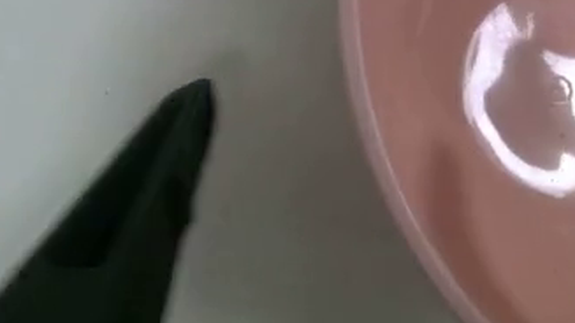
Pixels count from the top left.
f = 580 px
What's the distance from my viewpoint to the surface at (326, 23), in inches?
about 6.1 inches
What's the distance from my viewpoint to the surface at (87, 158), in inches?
about 5.8 inches
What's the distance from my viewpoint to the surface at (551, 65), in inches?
about 5.9 inches
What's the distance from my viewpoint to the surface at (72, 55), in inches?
about 5.8 inches
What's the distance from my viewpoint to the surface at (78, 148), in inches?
about 5.8 inches
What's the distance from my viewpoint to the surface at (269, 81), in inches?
about 6.0 inches
